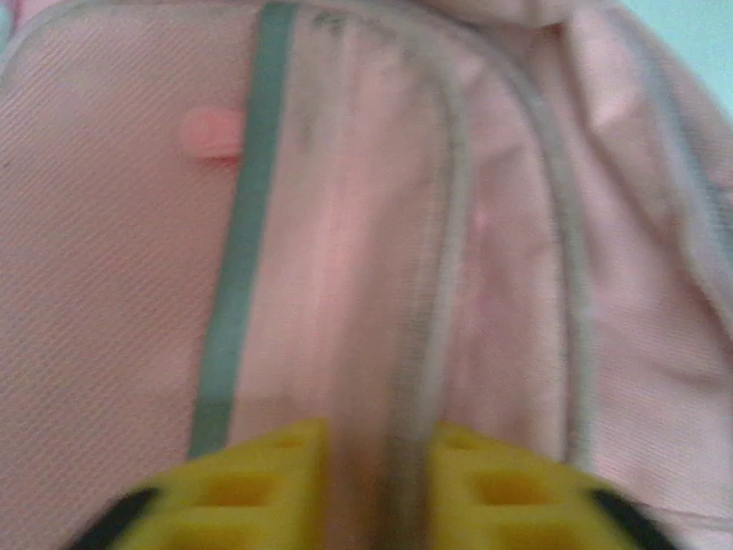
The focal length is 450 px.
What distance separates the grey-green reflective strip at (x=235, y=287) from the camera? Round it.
10 centimeters
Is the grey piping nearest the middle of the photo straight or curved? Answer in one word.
Curved
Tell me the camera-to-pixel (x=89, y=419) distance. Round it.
10 centimeters
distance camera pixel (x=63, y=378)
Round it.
10 centimeters
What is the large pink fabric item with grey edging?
A bag, likely a backpack
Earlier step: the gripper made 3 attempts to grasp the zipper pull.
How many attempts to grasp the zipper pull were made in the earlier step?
3 attempts
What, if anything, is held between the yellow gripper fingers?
Nothing clearly held; pink fabric is behind them
